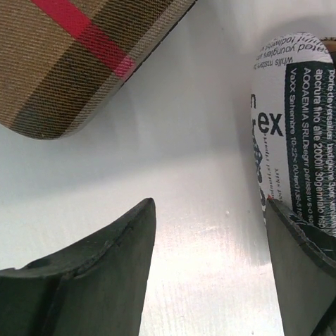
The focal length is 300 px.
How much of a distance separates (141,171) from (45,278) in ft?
0.41

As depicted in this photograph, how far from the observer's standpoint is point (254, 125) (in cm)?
13.4

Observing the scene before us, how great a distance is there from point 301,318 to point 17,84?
133mm

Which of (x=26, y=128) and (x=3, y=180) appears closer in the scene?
(x=26, y=128)

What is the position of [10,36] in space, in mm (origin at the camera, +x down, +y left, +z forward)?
(-51, 60, 127)

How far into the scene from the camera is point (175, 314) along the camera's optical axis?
0.20 meters

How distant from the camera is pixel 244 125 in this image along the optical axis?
0.18 meters

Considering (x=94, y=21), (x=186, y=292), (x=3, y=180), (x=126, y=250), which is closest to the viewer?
(x=126, y=250)

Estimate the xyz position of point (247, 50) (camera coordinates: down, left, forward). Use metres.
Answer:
(-0.069, -0.047, 0.173)

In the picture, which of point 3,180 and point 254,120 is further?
point 3,180

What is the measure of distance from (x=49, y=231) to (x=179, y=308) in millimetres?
95

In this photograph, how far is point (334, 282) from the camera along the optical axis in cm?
5.9

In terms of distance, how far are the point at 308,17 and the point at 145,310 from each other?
0.21 meters

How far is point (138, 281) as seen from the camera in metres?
0.11

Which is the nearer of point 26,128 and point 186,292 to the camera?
point 26,128

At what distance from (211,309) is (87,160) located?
0.13 metres

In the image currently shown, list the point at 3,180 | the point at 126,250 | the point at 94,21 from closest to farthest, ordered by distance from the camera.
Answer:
the point at 126,250 → the point at 94,21 → the point at 3,180

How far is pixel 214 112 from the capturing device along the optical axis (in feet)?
0.58

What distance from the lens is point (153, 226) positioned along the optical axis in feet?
0.46

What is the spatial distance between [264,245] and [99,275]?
0.15 m

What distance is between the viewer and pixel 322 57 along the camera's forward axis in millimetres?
108

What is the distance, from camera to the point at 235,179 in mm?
188

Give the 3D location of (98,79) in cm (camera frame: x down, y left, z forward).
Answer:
(-3.7, 2.8, 13.3)
